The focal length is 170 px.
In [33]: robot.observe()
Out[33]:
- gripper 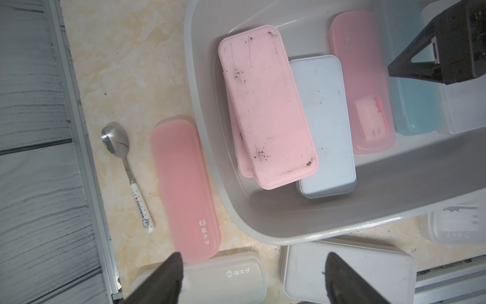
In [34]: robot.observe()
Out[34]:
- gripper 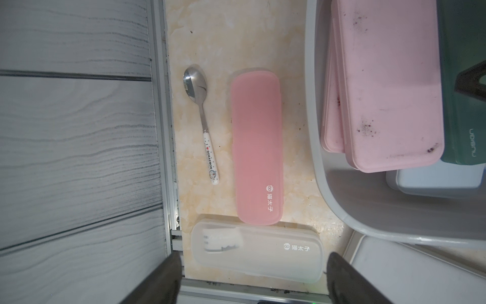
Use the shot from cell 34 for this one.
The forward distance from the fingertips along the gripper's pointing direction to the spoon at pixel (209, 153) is 18.9 cm.
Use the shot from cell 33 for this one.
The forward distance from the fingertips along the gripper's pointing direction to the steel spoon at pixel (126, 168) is 18.6 cm.
